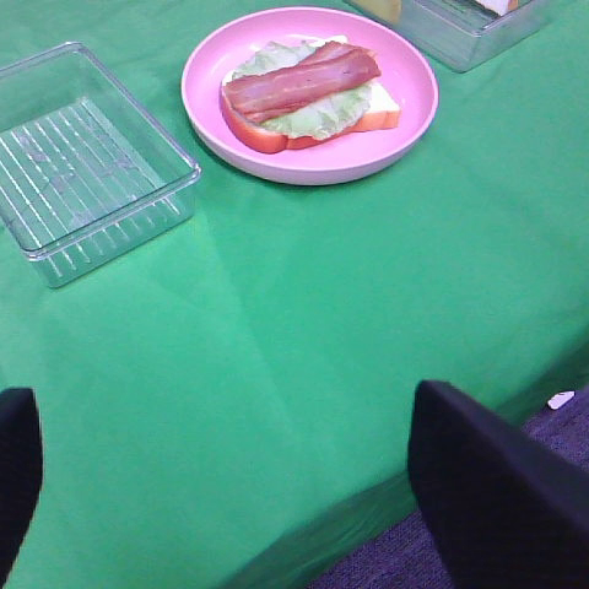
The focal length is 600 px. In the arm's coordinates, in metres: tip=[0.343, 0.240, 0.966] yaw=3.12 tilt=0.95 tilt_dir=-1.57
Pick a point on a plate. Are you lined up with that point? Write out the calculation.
Plate: pixel (352, 156)
Going straight down, the gripper lands at: (223, 581)
Offset right in the image ≈ 0.104 m
Offset up in the image ≈ 0.307 m
Image right, in the arm's axes = (cos(yaw), sin(yaw)) = (cos(3.12), sin(3.12)) = (-1.000, 0.022)
Image up, in the arm's axes = (-sin(yaw), cos(yaw)) = (-0.022, -1.000)
Move = offset right × image right + offset up × image up = 0.104 × (-1.000, 0.022) + 0.307 × (-0.022, -1.000) = (-0.111, -0.305) m
Goal = tip + move = (0.343, 0.240) + (-0.111, -0.305) = (0.232, -0.065) m
Distance to move = √((-0.111)² + (-0.305)²) = 0.325 m
Lined up (within 0.02 m)? 0.325 ≥ 0.02, so no
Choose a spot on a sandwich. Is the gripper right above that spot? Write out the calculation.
Sandwich: pixel (297, 97)
Going straight down, the gripper lands at: (223, 581)
Offset right in the image ≈ 0.060 m
Offset up in the image ≈ 0.347 m
Image right, in the arm's axes = (cos(yaw), sin(yaw)) = (cos(3.12), sin(3.12)) = (-1.000, 0.022)
Image up, in the arm's axes = (-sin(yaw), cos(yaw)) = (-0.022, -1.000)
Move = offset right × image right + offset up × image up = 0.060 × (-1.000, 0.022) + 0.347 × (-0.022, -1.000) = (-0.068, -0.346) m
Goal = tip + move = (0.343, 0.240) + (-0.068, -0.346) = (0.275, -0.106) m
Distance to move = √((-0.068)² + (-0.346)²) = 0.353 m
Lined up (within 0.02 m)? 0.353 ≥ 0.02, so no
